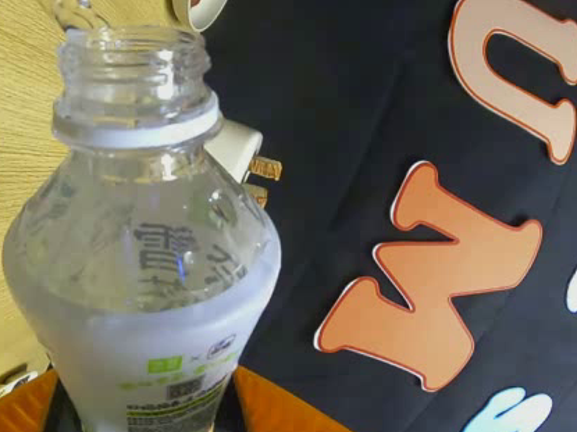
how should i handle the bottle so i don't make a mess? keep it upright and don't squeeze too hard, since it's open and has liquid in it.
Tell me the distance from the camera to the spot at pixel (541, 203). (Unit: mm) Roughly 713 mm from the viewpoint.
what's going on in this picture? a clear plastic bottle with cloudy liquid is held up close to the camera by orange gripper fingers, with a light wood surface and a black backdrop with big orange letters behind it.
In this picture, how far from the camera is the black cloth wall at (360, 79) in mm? I'd estimate 680 mm.
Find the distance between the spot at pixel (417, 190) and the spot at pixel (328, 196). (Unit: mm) ~142 mm
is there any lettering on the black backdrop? yes, big orange letters
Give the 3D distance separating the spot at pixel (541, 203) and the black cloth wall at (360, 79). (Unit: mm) Estimated: 400 mm.
